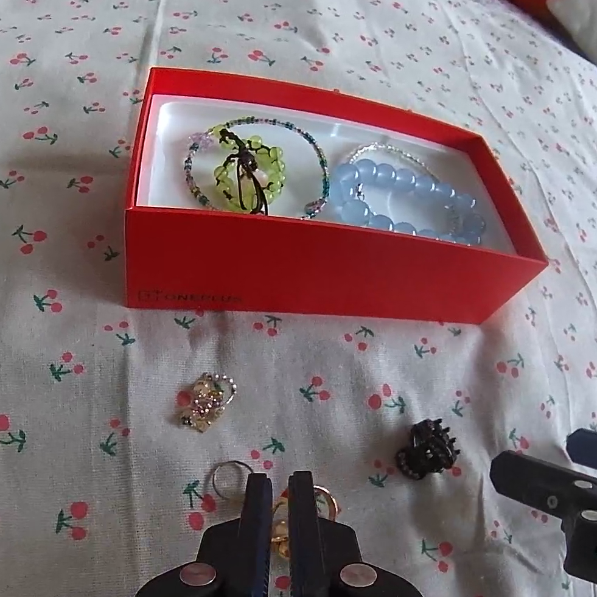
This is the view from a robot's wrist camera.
[request] Imagine looking back at the camera from the far side of the scene. Would the black jewelled clip be on your left or right compared to the pink-gold charm?
[reply] Left.
[request] Picture this frame reflected across its horizontal center line. On which side of the pink-gold charm, left or right, does the black jewelled clip land?
[reply] Right.
